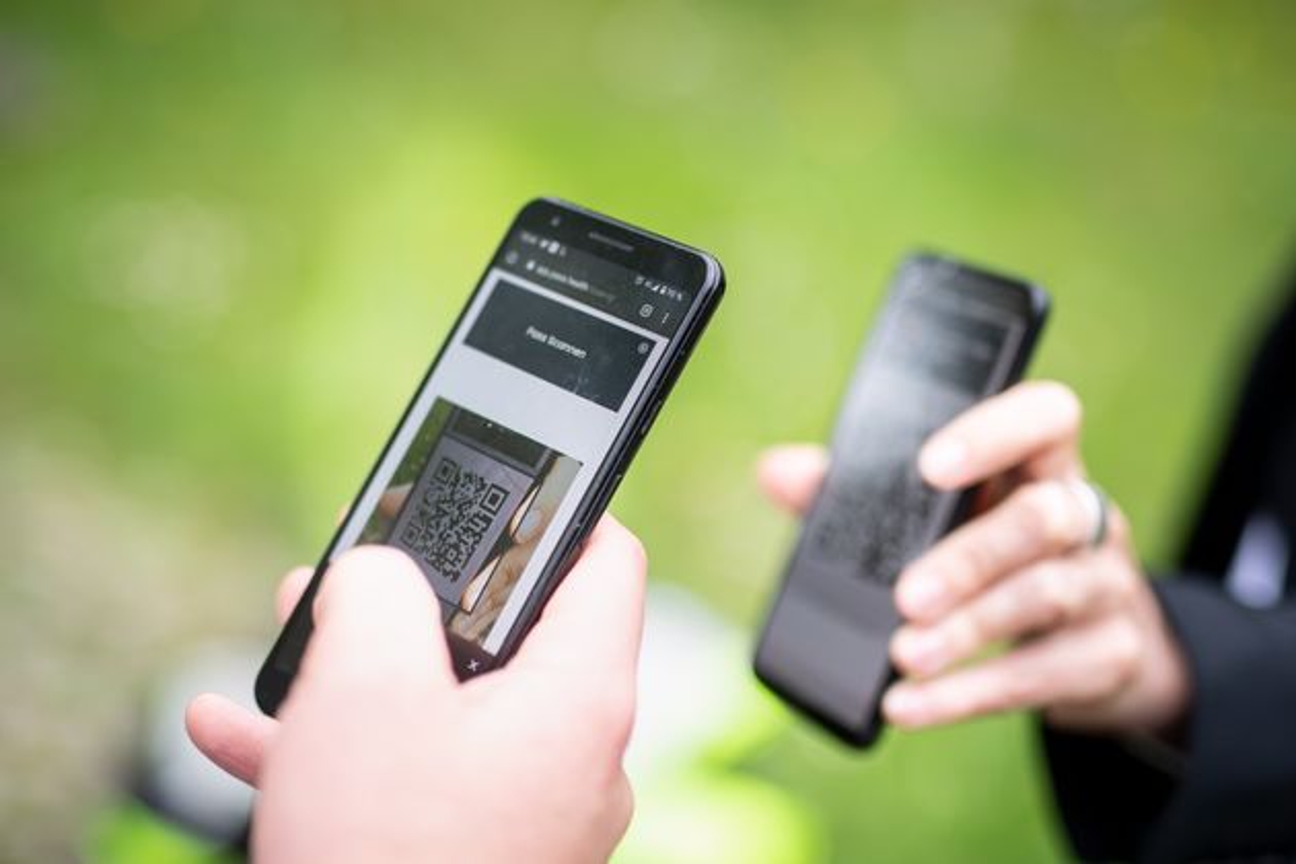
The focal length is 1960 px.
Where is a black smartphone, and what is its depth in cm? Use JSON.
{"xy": [523, 426], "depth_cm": 44.9}
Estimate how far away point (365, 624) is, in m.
0.395
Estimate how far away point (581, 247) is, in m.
0.470
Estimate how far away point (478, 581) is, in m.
0.436
